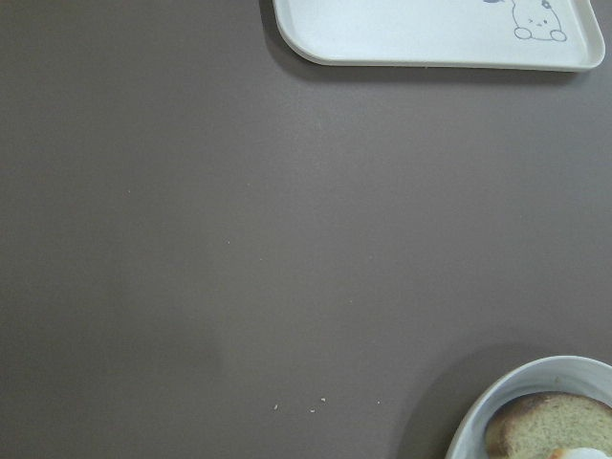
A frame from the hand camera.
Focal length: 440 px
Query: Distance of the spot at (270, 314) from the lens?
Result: The camera is 10.4 inches from the spot at (270, 314).
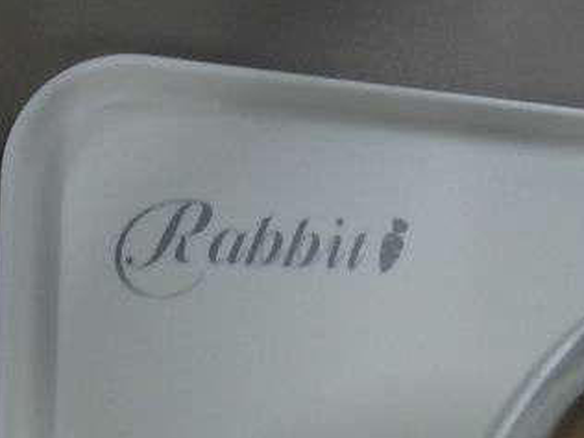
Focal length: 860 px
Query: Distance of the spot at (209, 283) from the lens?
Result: The camera is 9.6 inches from the spot at (209, 283).
